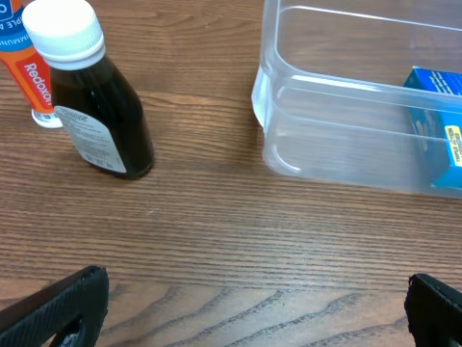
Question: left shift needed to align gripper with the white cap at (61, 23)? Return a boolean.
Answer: true

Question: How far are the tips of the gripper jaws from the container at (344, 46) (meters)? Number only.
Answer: 0.310

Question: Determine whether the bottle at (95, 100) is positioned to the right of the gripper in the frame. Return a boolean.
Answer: false

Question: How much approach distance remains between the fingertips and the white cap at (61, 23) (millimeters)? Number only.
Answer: 80

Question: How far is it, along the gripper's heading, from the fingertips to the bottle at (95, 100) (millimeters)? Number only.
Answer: 92

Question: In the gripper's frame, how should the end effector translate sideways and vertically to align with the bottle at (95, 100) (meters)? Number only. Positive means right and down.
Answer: -0.084, -0.035

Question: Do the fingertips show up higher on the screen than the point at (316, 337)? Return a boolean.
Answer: true

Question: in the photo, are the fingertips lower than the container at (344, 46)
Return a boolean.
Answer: true

